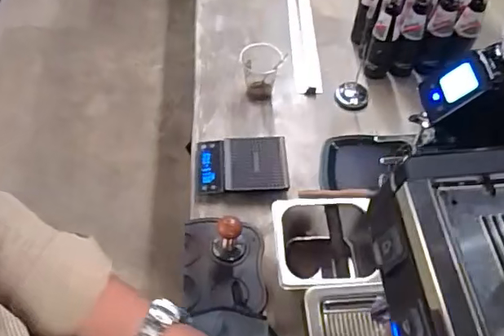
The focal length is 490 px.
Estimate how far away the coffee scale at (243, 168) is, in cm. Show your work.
Opposite edges: (196, 167), (287, 163)
Actual size ≈ 18.5 cm
Size in the image = √((287 − 196)² + (167 − 163)²) = 91 px
Depth = focal length × actual size / size in the image = 490 × 18.5 / 91 = 99.6 cm
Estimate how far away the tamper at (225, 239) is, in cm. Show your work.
Opposite edges: (228, 216), (228, 262)
Actual size ≈ 8.2 cm
Size in the image = 262 − 216 = 46 px
Depth = focal length × actual size / size in the image = 490 × 8.2 / 46 = 87.3 cm
